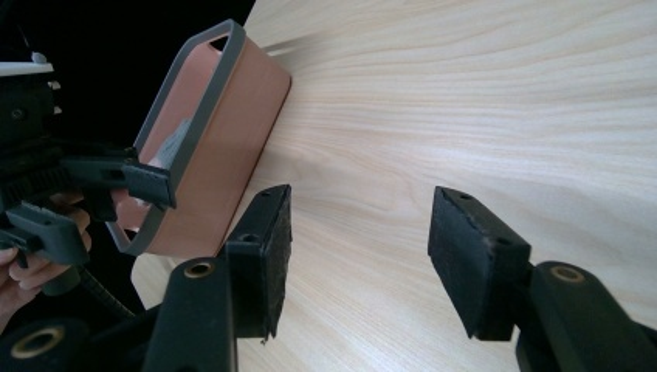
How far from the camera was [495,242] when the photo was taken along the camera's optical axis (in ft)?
0.23

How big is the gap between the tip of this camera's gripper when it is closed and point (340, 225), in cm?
15.5

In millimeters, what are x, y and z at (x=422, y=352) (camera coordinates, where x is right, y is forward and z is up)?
(52, 187, -93)

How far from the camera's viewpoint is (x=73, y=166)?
0.753 ft

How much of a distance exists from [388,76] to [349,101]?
4.3 cm

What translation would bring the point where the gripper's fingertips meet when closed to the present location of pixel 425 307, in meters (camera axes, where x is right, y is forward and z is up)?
(0.048, 0.083, -0.064)

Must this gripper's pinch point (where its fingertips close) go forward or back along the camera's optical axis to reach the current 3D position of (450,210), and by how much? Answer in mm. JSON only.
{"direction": "back", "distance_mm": 22}

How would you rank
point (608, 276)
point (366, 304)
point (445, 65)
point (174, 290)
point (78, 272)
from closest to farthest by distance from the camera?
1. point (174, 290)
2. point (608, 276)
3. point (366, 304)
4. point (445, 65)
5. point (78, 272)

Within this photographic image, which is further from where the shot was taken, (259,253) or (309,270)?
(309,270)

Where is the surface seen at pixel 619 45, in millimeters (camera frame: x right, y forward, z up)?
(150, 173, 72)

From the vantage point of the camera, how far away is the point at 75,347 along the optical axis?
0.168ft

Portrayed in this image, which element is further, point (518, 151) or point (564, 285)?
point (518, 151)

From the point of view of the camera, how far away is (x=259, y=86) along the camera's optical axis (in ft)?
1.21

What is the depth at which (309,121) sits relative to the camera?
35.0cm

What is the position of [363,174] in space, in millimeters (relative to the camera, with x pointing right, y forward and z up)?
(28, 268, 9)

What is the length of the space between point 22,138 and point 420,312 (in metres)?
0.28

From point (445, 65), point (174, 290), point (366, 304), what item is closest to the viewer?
point (174, 290)

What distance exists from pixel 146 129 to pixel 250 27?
261 millimetres

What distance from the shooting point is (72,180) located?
0.768 ft

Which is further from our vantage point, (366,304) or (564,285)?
(366,304)

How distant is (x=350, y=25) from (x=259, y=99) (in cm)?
12.7

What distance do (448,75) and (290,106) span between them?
0.19 m

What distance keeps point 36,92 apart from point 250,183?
0.20 metres

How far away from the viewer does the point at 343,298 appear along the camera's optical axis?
0.783ft

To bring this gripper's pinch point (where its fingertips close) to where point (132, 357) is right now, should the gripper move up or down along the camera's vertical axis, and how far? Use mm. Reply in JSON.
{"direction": "down", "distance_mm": 24}

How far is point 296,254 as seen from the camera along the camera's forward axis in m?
0.29

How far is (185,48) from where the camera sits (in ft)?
1.54
